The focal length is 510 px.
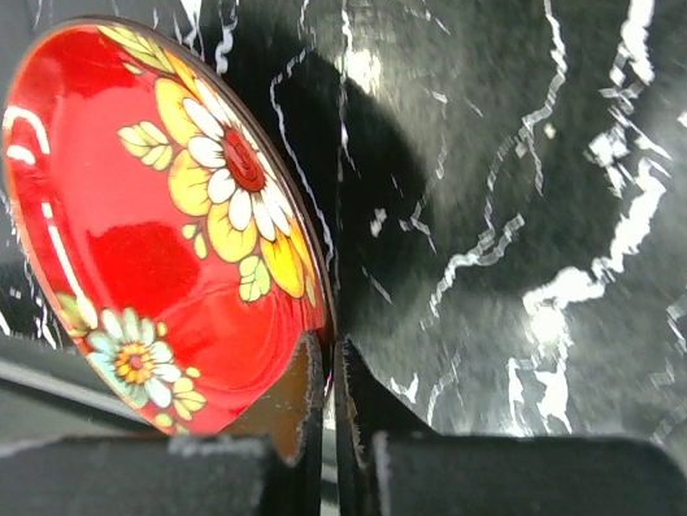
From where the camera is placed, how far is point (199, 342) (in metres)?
0.194

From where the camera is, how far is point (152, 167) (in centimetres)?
17.7

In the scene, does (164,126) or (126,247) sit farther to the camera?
(126,247)

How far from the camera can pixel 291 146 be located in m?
0.170

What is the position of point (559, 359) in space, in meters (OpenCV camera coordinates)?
(0.069, 0.032, 0.161)

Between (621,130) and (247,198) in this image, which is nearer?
(621,130)

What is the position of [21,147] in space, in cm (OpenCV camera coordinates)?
(-11.5, -3.9, 18.0)

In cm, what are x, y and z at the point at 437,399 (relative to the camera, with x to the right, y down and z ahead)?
(3.4, 5.2, 18.3)

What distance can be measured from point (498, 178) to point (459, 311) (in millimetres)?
45

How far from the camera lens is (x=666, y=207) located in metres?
0.136

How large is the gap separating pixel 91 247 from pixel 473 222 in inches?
5.64

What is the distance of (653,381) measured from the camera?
15.2 centimetres

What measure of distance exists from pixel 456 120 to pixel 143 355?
146 mm

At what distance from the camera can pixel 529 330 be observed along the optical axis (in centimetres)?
16.1

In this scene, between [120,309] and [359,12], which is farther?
[120,309]

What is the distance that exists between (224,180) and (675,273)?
0.139 meters

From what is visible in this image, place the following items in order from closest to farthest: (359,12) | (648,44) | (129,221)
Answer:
1. (648,44)
2. (359,12)
3. (129,221)

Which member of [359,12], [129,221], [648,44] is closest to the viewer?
[648,44]

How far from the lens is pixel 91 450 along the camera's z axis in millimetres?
32

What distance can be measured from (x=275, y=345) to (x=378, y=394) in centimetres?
8.7

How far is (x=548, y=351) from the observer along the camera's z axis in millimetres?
161

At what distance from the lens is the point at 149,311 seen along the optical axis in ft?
0.652

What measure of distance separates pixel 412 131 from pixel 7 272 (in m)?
0.218
